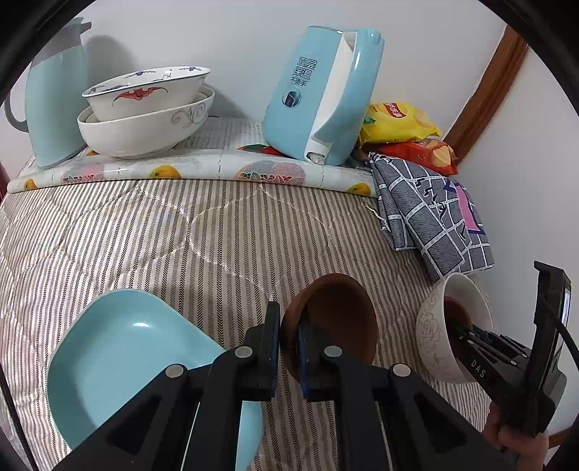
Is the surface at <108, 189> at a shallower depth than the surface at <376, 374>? no
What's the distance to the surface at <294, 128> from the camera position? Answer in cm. 25.5
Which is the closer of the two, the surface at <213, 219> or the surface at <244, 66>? surface at <213, 219>
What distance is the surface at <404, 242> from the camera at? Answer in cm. 25.2
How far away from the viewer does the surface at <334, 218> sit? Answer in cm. 26.2
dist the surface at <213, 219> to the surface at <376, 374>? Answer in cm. 19.5
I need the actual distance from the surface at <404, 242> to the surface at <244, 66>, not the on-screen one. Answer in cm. 37.0
